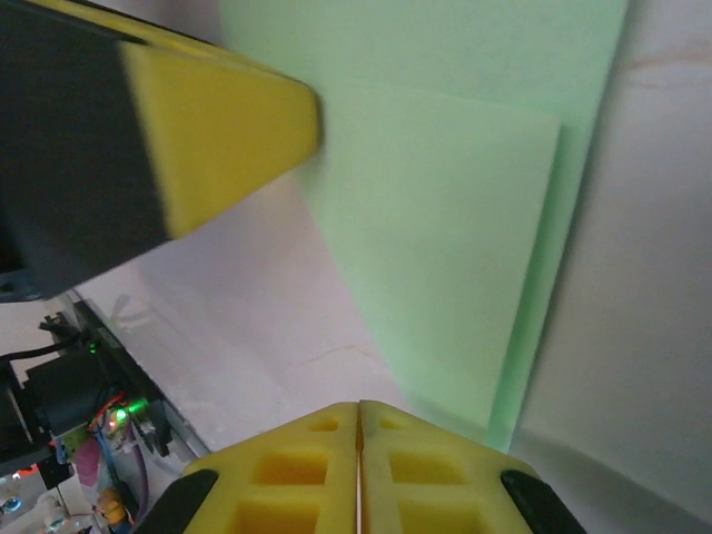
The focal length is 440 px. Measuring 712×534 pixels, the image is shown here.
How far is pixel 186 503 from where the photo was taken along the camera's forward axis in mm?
57

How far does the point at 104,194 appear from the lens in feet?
0.262

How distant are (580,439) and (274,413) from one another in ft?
0.415

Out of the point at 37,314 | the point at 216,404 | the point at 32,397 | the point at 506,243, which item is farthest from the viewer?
the point at 37,314

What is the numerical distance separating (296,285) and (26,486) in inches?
52.55

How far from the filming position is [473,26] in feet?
0.224

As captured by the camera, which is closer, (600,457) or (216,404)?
(600,457)

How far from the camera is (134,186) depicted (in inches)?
3.13

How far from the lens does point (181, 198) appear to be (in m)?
0.082

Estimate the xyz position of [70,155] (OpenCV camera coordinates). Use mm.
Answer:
(-50, -20, 76)

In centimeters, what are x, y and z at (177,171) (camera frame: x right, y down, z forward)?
(-3.2, -1.7, 8.0)

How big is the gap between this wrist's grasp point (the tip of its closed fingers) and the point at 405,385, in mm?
20

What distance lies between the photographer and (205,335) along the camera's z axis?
20.8cm

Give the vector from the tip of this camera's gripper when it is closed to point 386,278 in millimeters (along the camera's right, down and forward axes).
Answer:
(6, -31, 8)

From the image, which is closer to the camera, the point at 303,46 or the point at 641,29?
the point at 641,29

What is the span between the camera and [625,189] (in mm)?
61

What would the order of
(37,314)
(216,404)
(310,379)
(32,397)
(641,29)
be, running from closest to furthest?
(641,29), (310,379), (216,404), (32,397), (37,314)

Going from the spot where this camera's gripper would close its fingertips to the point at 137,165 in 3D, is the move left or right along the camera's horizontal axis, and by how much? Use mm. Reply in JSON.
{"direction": "left", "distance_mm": 40}

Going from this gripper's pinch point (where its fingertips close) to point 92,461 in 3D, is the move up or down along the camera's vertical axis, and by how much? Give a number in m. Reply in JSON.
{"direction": "down", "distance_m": 0.297}

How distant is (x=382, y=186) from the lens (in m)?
0.094

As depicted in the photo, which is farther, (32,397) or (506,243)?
(32,397)

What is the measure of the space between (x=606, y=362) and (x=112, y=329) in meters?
0.403

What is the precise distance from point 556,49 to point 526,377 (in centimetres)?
5.6

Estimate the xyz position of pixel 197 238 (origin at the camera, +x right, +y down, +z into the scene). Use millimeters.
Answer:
(-63, -11, 176)

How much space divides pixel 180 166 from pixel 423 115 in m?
0.046

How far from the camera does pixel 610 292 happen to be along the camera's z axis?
6.7cm
